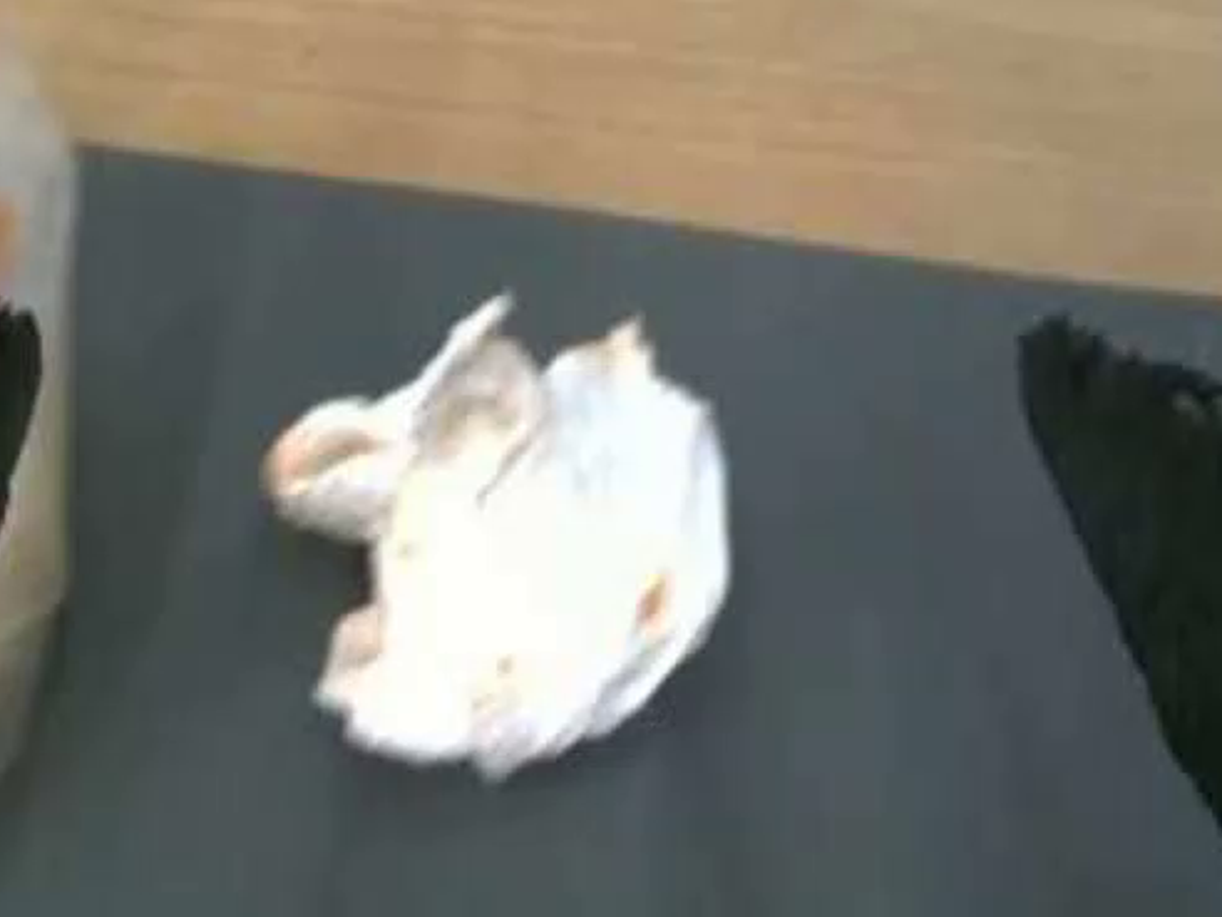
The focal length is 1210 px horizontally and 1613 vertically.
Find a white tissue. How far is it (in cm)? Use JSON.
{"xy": [540, 513], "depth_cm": 16.9}
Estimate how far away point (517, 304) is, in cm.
23.8
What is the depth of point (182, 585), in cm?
19.5
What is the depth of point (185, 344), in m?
0.23
